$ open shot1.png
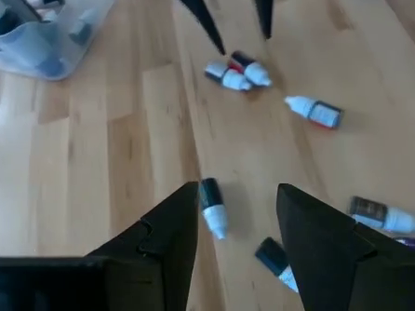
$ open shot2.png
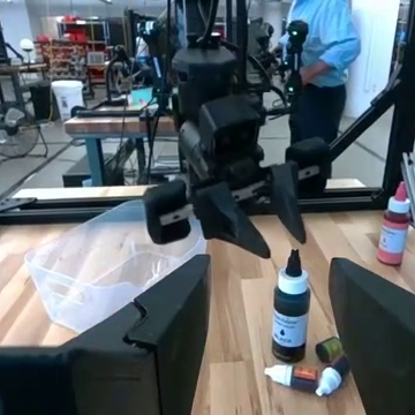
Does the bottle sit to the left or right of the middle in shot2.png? right
